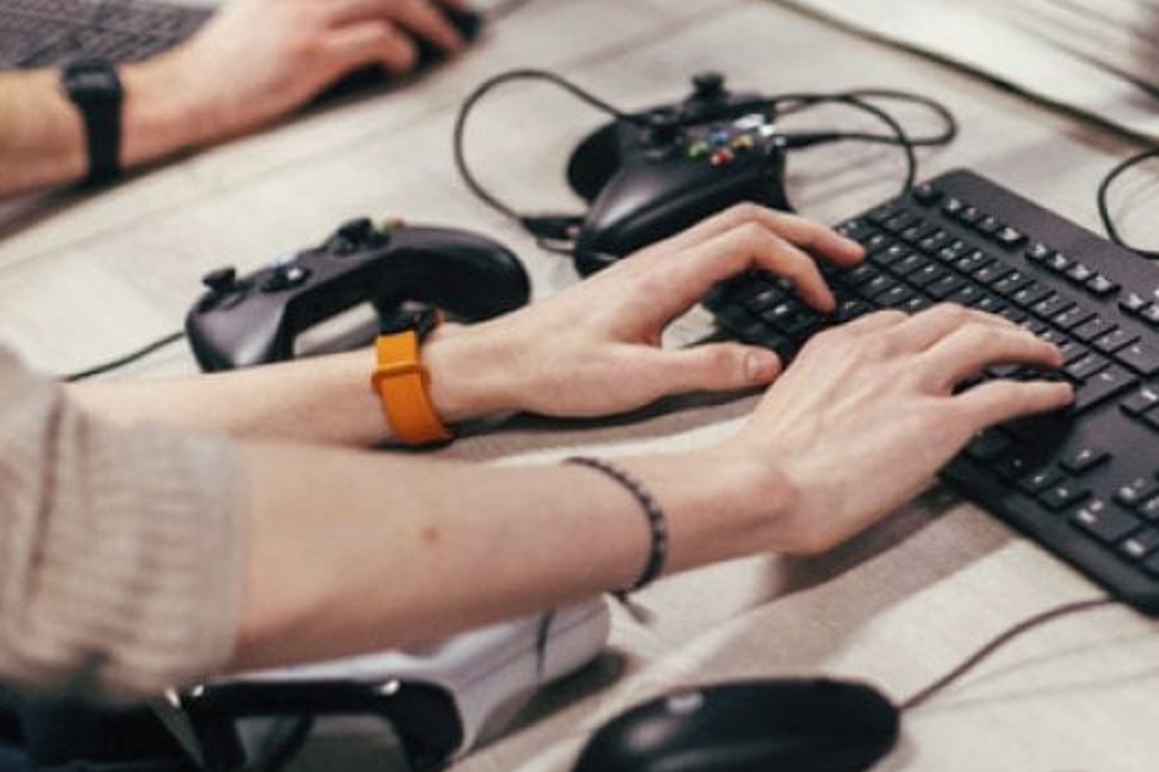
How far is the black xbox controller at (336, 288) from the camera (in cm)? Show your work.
Edge pixels: (185, 329), (521, 260)
Physical size ≈ 18.6 cm
Size in pixels = √((521 − 185)² + (329 − 260)²) = 343 px
Focal length ≈ 2180 px
Depth = focal length × physical size / size in pixels = 2180 × 18.6 / 343 = 118.2 cm
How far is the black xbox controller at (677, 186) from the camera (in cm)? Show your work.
Edge pixels: (567, 182), (777, 114)
Physical size ≈ 12.3 cm
Size in pixels = √((777 − 567)² + (182 − 114)²) = 221 px
Depth = focal length × physical size / size in pixels = 2180 × 12.3 / 221 = 121.3 cm
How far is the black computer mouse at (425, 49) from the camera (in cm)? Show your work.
Edge pixels: (324, 106), (466, 7)
Physical size ≈ 12.1 cm
Size in pixels = √((466 − 324)² + (106 − 7)²) = 173 px
Depth = focal length × physical size / size in pixels = 2180 × 12.1 / 173 = 152.5 cm
